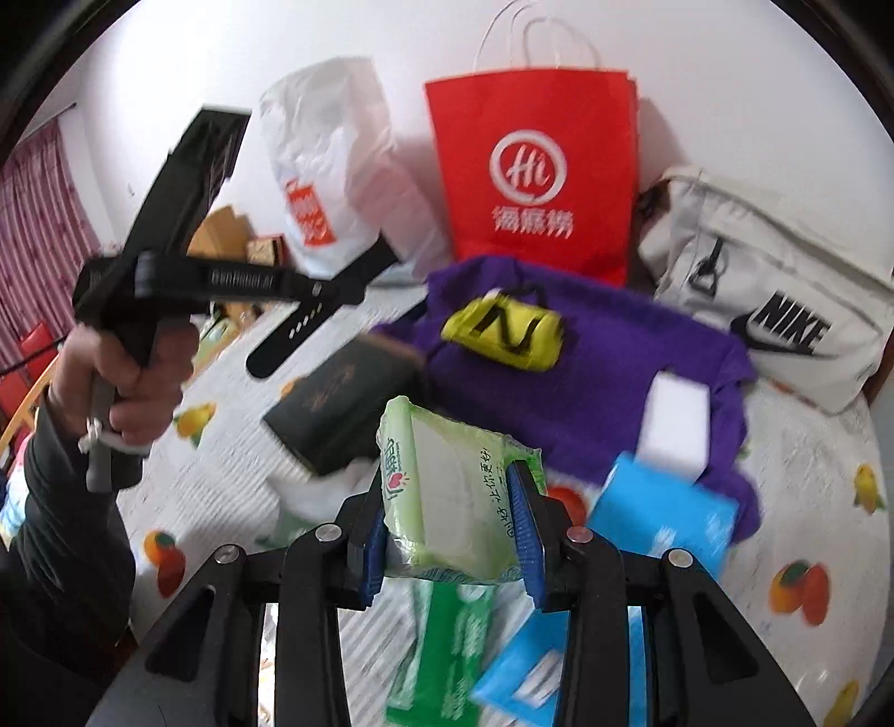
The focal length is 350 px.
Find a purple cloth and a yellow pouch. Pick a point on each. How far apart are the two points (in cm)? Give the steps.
Purple cloth: at (587, 364), depth ~ 31.0 cm
Yellow pouch: at (503, 330), depth ~ 33.6 cm
Gap across the image ~ 8.5 cm
Depth gap = 33.6 - 31.0 = 2.6 cm
Total distance = sqrt(gap across the image**2 + depth gap**2) = sqrt(8.5**2 + 2.6**2) = 8.9 cm
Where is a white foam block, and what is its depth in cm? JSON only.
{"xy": [676, 425], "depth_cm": 21.1}
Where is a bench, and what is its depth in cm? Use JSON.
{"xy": [235, 470], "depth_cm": 27.9}
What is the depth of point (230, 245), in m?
0.758
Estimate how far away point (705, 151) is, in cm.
27.4
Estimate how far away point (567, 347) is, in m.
0.330
